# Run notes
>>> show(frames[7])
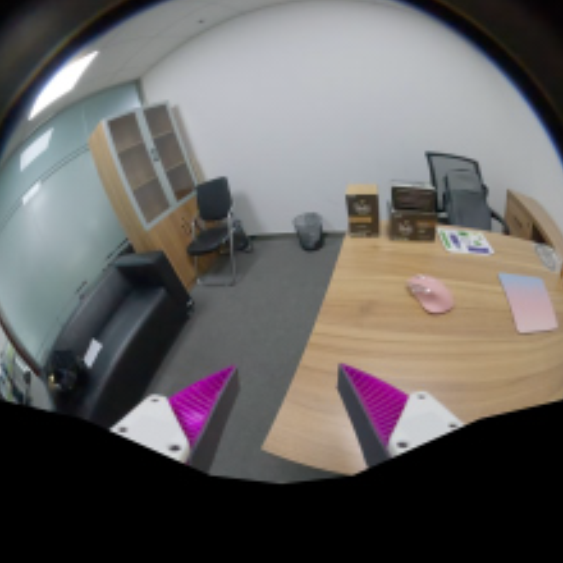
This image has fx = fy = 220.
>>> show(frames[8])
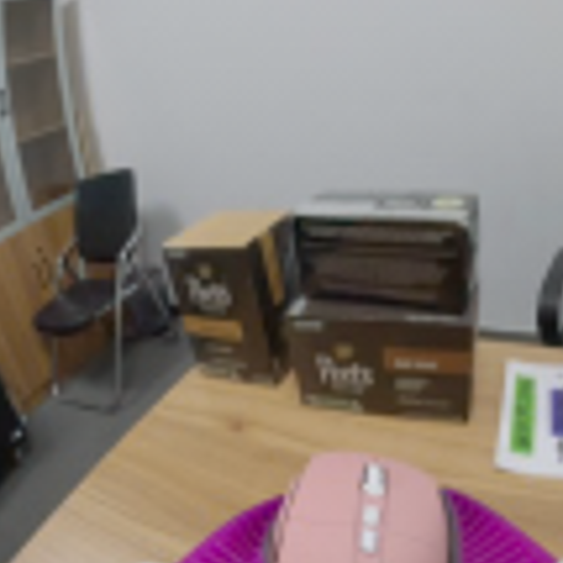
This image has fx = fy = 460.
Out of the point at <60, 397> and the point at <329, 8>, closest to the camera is the point at <329, 8>.
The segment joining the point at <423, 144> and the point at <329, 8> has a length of 0.6 m.
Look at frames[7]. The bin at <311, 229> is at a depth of 1.9 m.
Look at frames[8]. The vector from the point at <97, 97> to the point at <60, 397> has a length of 1.4 m.
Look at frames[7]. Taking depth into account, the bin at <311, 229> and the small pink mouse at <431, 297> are 1.6 m apart.
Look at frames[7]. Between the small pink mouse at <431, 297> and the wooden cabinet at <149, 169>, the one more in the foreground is the small pink mouse.
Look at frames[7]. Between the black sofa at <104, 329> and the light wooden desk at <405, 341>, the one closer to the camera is the light wooden desk.
